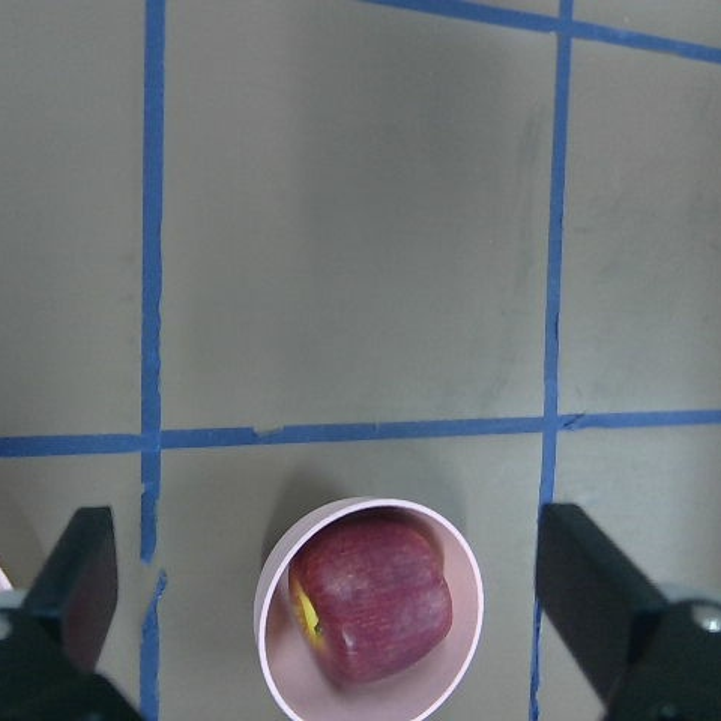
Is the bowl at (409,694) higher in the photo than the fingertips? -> No.
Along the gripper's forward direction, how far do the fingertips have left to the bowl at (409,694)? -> Roughly 17.7 cm ahead of the tips.
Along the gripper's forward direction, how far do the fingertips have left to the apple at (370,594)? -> Roughly 15.3 cm ahead of the tips.
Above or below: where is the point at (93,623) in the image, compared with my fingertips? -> The point at (93,623) appears below the fingertips in the image.
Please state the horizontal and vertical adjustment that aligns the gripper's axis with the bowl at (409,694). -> Move the gripper 5.6 cm right and 17.7 cm down.
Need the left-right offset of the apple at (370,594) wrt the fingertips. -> I'd say 3.1 cm right.
